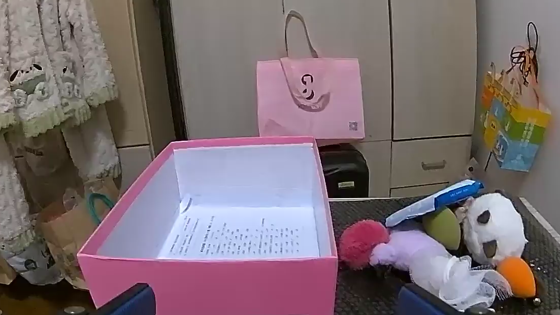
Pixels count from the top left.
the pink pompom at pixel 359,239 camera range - 413 mm
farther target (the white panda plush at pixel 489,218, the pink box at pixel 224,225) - The pink box
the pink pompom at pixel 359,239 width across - 58 mm
